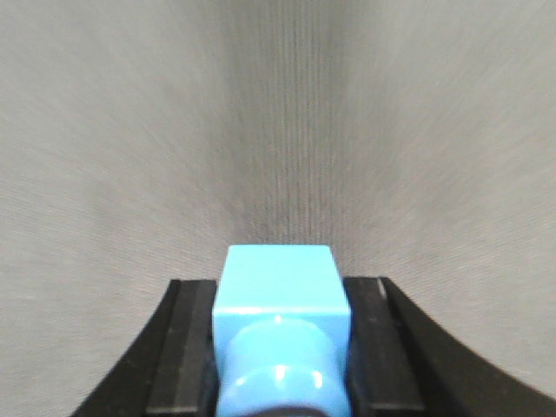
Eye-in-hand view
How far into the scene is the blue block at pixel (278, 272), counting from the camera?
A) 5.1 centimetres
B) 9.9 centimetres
B
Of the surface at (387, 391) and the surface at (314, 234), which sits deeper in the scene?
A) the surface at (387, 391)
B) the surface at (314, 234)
B
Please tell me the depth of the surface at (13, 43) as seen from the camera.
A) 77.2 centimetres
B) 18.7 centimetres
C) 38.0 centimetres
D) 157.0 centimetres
B
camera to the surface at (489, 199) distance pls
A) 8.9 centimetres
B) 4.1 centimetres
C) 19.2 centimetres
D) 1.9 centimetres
C
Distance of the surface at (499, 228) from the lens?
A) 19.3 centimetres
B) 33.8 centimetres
A
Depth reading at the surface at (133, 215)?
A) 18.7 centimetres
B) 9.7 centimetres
A
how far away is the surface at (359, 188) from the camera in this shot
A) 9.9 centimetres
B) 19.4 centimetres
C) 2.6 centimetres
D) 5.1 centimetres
B
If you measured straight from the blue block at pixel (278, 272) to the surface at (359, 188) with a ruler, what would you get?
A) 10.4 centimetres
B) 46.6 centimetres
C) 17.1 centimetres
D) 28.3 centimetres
A
